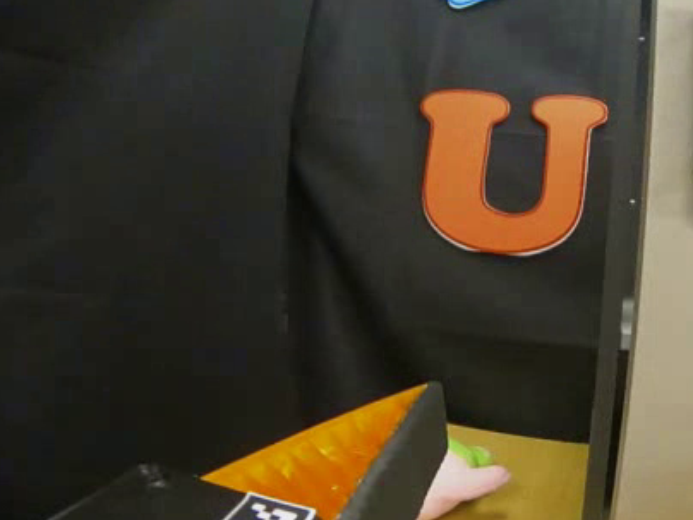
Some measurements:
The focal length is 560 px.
the spot at pixel column 589, row 129 camera distance - 72 cm
farther-by the spot at pixel column 297, row 404 vs the spot at pixel column 237, row 72 - 20 cm
distance between the spot at pixel column 297, row 404 and the spot at pixel column 280, row 148 - 52 cm
